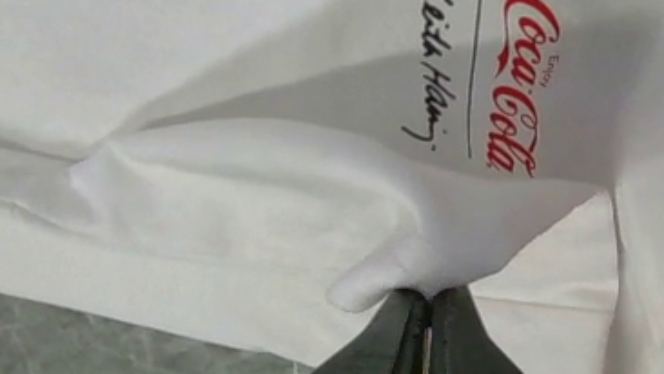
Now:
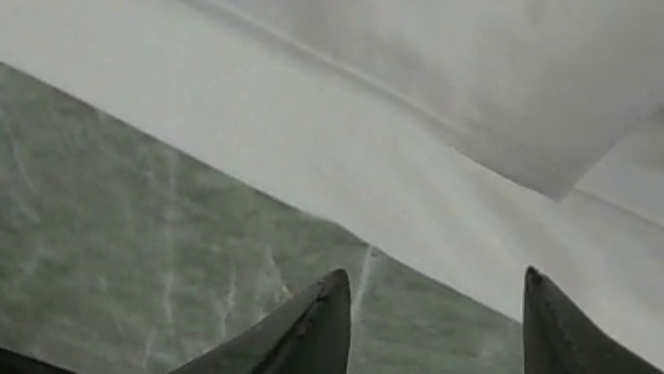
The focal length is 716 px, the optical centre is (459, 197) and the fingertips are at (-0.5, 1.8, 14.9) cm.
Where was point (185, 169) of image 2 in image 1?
[157, 344]
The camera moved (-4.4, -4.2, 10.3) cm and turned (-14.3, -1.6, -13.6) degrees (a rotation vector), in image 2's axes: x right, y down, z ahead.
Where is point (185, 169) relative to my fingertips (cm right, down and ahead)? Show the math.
Match in image 1: (157, 344)
Lens distortion: small
Without the rotation = (157, 344) rotated by (14.3, 1.6, 13.6) degrees = (178, 93)
Parallax in y = 93 − 169 = -76 px
Pixels from centre = 93 − 197 = -104 px
Depth = (focal length × move down − pixels from centre × move ahead) ÷ parallax = (716 × (-4.2) − (-104) × 10.3) ÷ (-76) = (-3007.2 − (-1071.2)) ÷ (-76) = -1936 ÷ (-76) = 25.5 cm
Right of the camera = (x − centre x) × depth ÷ focal length = (185 − 459) × 25.5 ÷ 716 = -9.8 cm
Down from the camera = (y − centre y) × depth ÷ focal length = (169 − 197) × 25.5 ÷ 716 = -1.0 cm
From the fingertips = (right, down, depth) − fingertips = (-9.8, -1.0, 25.5) − (-0.5, 1.8, 14.9) = (-9.3, -2.8, 10.6) cm
Between the fingers? no
